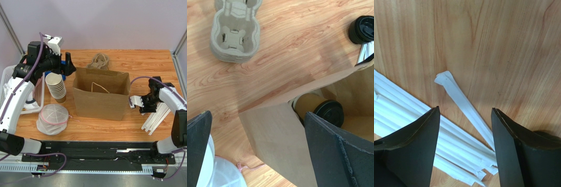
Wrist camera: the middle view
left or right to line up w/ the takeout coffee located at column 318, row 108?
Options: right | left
right
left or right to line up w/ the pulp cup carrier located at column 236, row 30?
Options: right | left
left
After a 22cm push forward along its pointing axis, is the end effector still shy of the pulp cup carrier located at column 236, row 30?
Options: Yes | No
Yes
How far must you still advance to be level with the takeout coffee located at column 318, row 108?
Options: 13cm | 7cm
13cm
